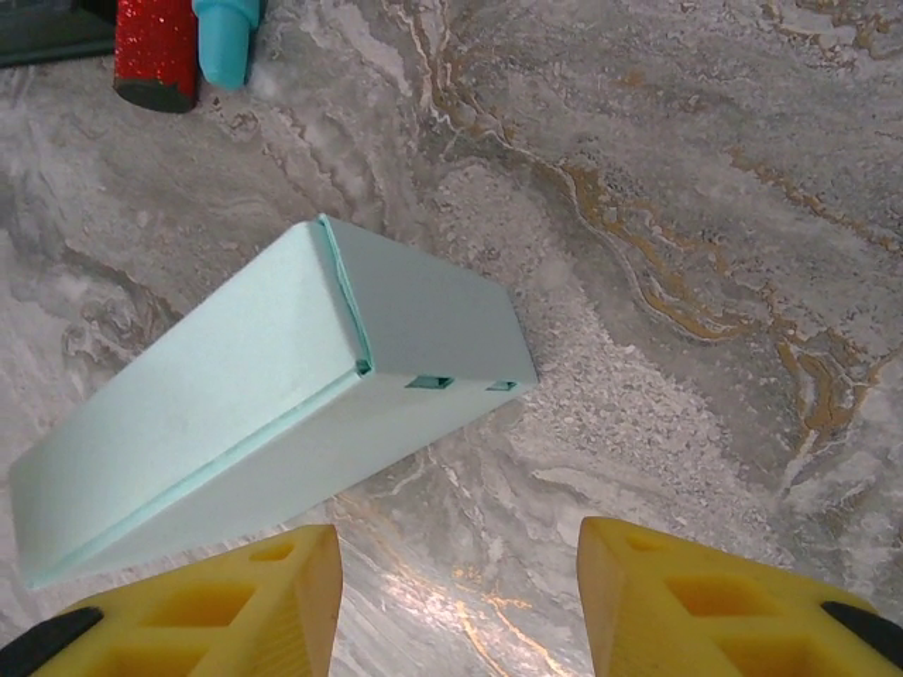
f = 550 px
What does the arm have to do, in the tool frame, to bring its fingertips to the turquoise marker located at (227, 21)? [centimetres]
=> 11.4 to the left / 9.9 up / 24.8 forward
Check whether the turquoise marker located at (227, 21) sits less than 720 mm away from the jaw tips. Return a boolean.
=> True
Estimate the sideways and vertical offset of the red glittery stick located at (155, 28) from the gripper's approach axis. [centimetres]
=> 15.8 to the left / 9.7 up
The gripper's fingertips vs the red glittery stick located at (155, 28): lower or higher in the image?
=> Lower
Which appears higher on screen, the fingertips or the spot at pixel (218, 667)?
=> The fingertips
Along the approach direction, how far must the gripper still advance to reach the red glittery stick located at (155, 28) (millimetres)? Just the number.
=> 262
